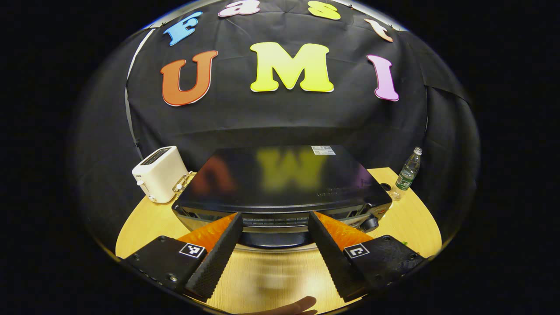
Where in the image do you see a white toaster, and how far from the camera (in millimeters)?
(159, 180), 337 millimeters

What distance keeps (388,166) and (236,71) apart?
977 millimetres

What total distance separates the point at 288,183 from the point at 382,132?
2.191ft

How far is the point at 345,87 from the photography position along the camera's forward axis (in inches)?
18.71

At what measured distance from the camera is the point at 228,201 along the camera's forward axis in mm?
167

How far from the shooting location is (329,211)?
0.151 m

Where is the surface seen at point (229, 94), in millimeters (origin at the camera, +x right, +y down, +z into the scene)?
(-193, -301, 481)

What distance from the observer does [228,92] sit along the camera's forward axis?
1.562 ft

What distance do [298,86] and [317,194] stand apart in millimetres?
496

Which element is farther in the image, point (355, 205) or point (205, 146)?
point (205, 146)

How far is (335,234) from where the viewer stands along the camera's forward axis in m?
0.092

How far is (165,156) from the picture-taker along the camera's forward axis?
0.377 meters

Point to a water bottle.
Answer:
(407, 175)

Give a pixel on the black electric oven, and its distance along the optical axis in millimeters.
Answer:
[280,180], 207 millimeters

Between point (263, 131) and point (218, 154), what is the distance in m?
0.302

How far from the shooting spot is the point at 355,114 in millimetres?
528

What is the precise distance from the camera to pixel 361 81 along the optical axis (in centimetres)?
45.2

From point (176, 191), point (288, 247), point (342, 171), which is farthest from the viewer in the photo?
point (176, 191)

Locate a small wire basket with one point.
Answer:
(180, 186)

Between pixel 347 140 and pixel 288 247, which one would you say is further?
pixel 347 140

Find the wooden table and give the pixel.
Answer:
(145, 222)

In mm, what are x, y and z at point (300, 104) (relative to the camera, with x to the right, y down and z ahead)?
(89, -252, 517)
